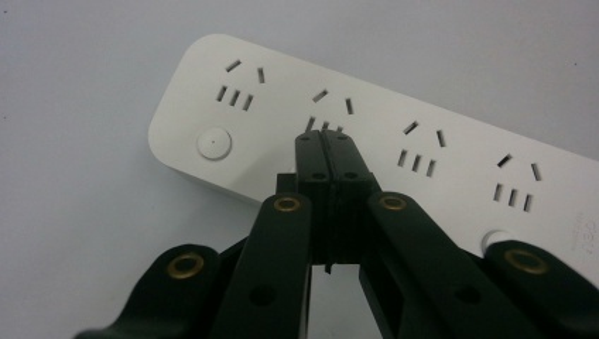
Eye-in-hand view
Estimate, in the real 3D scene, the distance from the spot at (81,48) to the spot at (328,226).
7.3 inches
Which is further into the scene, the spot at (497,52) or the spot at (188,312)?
The spot at (497,52)
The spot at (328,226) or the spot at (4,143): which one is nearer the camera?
The spot at (328,226)
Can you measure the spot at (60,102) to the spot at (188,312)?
7.0 inches
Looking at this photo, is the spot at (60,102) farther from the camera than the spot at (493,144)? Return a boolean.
True
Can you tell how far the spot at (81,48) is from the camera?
7.0 inches
